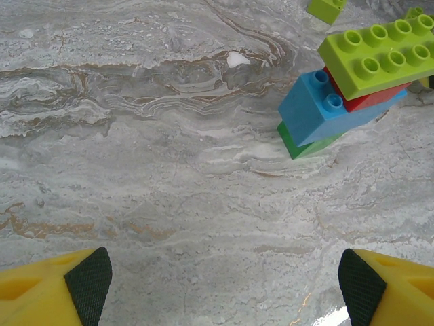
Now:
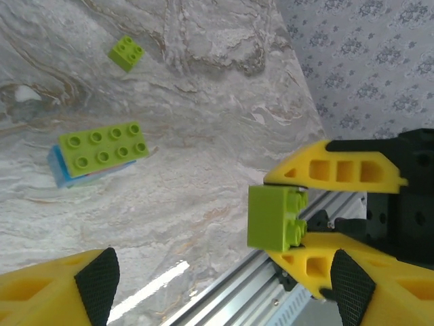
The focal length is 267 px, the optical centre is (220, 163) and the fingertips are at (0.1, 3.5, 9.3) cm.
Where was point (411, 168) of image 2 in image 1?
out of view
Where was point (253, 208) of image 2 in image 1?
out of view
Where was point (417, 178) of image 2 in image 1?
out of view
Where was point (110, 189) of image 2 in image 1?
[341, 161]
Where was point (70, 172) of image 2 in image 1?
[349, 86]
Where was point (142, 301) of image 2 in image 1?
out of view
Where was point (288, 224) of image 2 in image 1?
out of view
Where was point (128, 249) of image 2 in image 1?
[379, 244]
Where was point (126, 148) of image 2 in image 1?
[423, 47]
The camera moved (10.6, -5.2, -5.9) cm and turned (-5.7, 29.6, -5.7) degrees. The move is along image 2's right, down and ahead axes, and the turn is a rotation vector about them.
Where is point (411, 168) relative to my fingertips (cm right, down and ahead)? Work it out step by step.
In image 1: out of view, so can't triangulate
Depth ~ 12.3 cm
Right of the camera ~ 9.0 cm
Down from the camera ~ 0.2 cm
From the fingertips = (right, down, depth) - fingertips = (9.0, 0.2, 12.3) - (0.1, 3.5, 9.3) = (8.9, -3.3, 3.0) cm
Between the fingers? no
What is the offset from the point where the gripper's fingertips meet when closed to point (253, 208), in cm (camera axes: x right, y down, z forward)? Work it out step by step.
In image 1: out of view, so can't triangulate
Depth ~ 13.6 cm
Right of the camera = (x - centre x) * depth / focal length = (253 - 220) * 13.6 / 267 = 1.7 cm
Down from the camera = (y - centre y) * depth / focal length = (208 - 163) * 13.6 / 267 = 2.3 cm
From the fingertips = (right, down, depth) - fingertips = (1.7, 2.3, 13.6) - (0.1, 3.5, 9.3) = (1.6, -1.2, 4.3) cm
Between the fingers? no
